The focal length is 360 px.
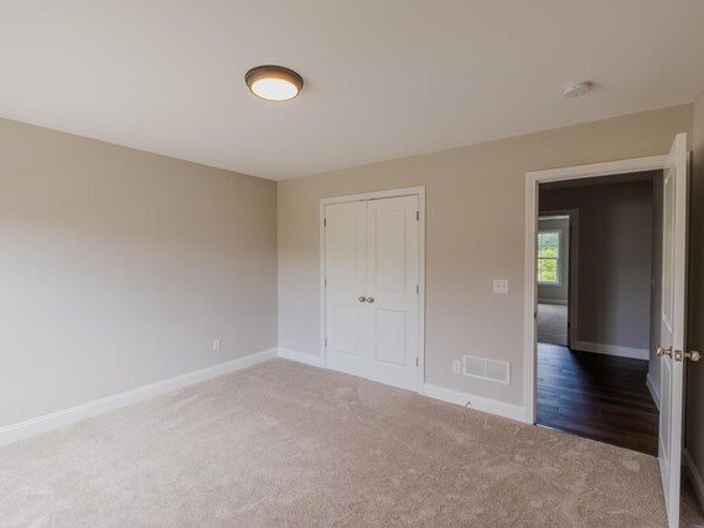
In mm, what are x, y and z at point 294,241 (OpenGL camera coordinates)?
(-751, 296, -4643)

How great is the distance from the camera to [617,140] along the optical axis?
2635mm

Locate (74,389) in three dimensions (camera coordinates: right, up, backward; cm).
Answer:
(-231, -105, -295)

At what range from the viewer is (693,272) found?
2321 millimetres

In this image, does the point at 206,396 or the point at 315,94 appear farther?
the point at 206,396

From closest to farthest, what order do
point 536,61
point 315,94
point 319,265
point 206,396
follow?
point 536,61 < point 315,94 < point 206,396 < point 319,265

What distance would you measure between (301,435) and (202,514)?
3.09 feet

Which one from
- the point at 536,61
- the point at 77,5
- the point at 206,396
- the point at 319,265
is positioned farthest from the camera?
the point at 319,265

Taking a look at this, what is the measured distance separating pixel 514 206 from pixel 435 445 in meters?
2.00

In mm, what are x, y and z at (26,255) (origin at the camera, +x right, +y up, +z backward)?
(-2465, 61, -2669)

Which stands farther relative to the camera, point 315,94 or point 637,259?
point 637,259

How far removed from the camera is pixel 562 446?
2.65 m

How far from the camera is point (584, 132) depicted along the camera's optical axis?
2.75 metres

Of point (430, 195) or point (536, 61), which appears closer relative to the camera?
point (536, 61)

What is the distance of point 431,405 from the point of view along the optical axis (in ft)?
11.0

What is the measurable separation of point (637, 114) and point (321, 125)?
222 cm

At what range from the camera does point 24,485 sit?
2.14 meters

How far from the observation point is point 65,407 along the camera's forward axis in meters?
2.90

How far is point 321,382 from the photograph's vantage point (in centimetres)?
390

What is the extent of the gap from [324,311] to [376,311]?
2.41 feet

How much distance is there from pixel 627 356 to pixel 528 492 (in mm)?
3948

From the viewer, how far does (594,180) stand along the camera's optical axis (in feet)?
16.4

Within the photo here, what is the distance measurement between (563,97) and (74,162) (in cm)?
366
